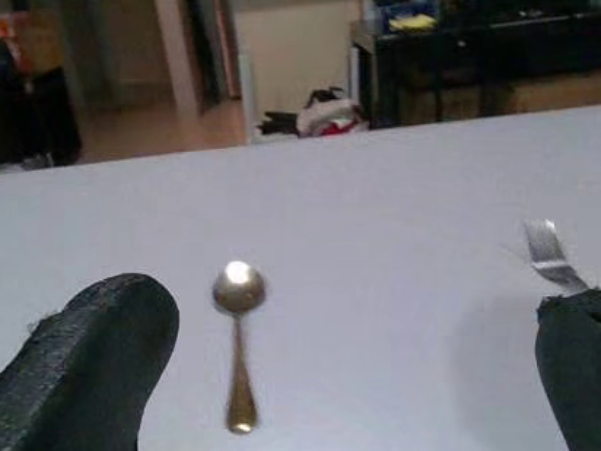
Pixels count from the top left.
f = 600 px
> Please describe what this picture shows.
The picture shows metal cutlery on a pale tabletop between two dark gripper fingers, with an indoor room and some furniture in the background.
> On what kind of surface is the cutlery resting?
On a pale tabletop.
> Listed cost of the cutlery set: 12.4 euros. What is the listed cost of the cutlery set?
The listed cost of the cutlery set is 12.4 euros.
> Say the depth of the point at column 458, row 367. (Unit: m)
0.359m
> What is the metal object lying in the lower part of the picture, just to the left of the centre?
It is a spoon.
> For the fork @ column 546, row 248 and the point at column 410, row 416, whose distance to the camera is larger?
the fork @ column 546, row 248
> Looking at this photo, would you say the point at column 416, row 334 is nearer to the camera than the point at column 553, row 365? Yes or no?
no
